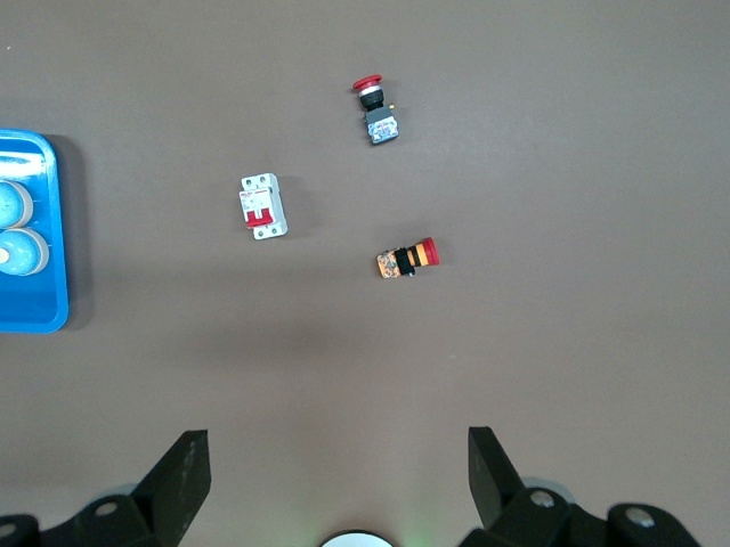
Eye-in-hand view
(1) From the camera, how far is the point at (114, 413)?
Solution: 0.64 meters.
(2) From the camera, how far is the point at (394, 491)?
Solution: 0.66 meters.
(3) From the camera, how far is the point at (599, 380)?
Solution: 0.62 meters.
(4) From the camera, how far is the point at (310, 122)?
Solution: 0.57 meters.
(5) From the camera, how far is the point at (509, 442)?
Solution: 0.64 meters.
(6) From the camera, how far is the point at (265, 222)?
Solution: 0.52 meters.
